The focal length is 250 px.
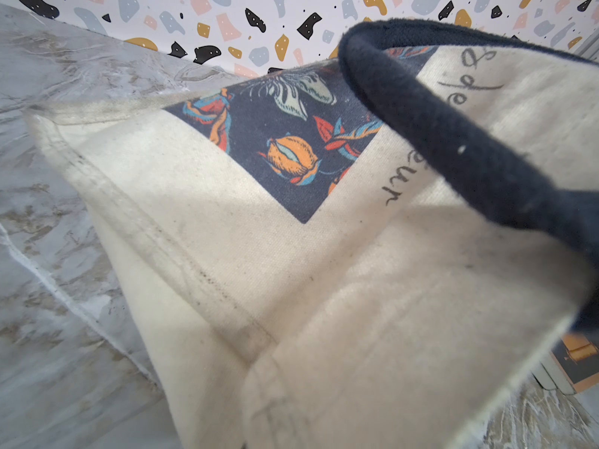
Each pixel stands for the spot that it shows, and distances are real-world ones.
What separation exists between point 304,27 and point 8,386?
578 mm

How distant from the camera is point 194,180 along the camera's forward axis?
0.106 metres

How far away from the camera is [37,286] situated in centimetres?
17.8

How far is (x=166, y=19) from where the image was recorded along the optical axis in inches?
16.95

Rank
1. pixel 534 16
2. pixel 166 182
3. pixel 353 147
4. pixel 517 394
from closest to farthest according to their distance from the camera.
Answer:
pixel 166 182 → pixel 353 147 → pixel 517 394 → pixel 534 16

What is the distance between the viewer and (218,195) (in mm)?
106

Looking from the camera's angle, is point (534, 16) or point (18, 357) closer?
point (18, 357)

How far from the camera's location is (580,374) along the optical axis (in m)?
0.311

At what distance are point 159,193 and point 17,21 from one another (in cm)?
47.8

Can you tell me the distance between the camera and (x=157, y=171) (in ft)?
0.341

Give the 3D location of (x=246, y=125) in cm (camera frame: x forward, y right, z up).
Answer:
(11.9, -2.5, 4.3)

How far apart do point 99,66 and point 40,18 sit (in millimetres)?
120

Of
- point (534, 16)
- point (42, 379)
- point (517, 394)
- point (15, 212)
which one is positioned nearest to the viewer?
point (42, 379)

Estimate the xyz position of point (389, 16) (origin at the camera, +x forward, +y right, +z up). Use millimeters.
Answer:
(495, 167, 366)

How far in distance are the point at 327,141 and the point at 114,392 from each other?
0.201 meters

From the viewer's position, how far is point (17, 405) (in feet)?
0.463

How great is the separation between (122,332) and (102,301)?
0.030 meters

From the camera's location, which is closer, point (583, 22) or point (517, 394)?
point (517, 394)

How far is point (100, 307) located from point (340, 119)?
21.0 centimetres

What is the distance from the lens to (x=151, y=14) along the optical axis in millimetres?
422

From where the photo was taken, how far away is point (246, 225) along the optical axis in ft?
0.343

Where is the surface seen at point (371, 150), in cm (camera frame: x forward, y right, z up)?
(12.6, 3.5, 3.3)
